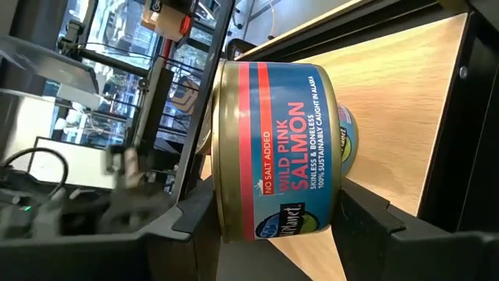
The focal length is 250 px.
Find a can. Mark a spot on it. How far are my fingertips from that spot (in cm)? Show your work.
Where the fingertips would meet: at (279, 184), depth ≈ 10.9 cm
Can: at (276, 145), depth ≈ 8.2 cm
Forward = object depth - fingertip depth = 8.2 - 10.9 = -2.7 cm
Right of the fingertips ≈ -0.4 cm
Down from the fingertips ≈ -1.7 cm
Straight-line distance = √(forward² + right² + down²) = √((-2.7)² + (-0.4)² + (-1.7)²) = 3.2 cm
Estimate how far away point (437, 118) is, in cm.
14.9
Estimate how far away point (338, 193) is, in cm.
8.8
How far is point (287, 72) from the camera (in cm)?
9.5
